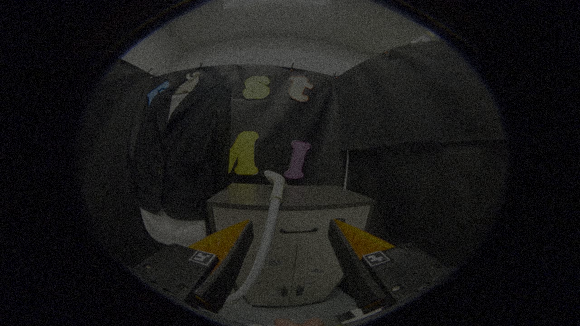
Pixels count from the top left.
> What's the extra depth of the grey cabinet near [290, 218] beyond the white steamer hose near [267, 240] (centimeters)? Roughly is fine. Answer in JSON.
{"result_cm": 10}
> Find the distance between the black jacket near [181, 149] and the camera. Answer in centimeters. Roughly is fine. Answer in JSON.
{"result_cm": 39}
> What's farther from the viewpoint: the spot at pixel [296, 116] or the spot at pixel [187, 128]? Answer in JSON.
{"result": "spot at pixel [296, 116]"}
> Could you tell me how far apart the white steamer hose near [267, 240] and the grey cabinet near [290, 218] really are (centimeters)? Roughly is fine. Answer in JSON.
{"result_cm": 12}
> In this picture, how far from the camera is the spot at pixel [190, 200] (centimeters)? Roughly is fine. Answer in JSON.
{"result_cm": 39}
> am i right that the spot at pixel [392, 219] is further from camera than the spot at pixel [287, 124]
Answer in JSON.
{"result": false}
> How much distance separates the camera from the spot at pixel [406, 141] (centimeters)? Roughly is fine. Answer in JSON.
{"result_cm": 51}
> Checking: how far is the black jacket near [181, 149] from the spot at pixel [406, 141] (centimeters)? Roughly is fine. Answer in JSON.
{"result_cm": 91}
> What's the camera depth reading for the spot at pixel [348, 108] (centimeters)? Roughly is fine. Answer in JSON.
{"result_cm": 93}
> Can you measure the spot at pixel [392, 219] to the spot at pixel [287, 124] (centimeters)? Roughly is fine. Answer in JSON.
{"result_cm": 97}
